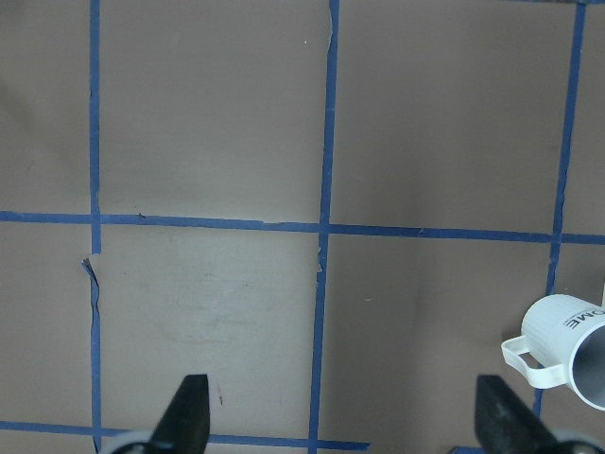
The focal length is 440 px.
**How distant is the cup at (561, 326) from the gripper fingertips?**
32.5 cm

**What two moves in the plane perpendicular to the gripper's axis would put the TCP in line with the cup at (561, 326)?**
21.9 cm right, then 5.8 cm down

